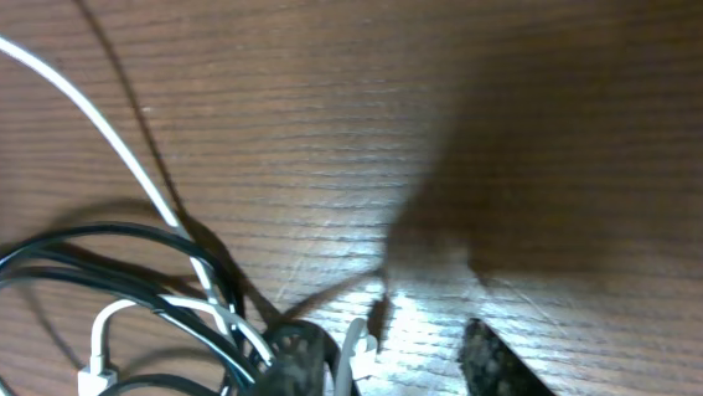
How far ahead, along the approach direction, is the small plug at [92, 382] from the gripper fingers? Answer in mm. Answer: 49 mm along the approach axis.
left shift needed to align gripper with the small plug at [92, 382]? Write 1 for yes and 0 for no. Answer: 1
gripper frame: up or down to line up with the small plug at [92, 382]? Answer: It's down.
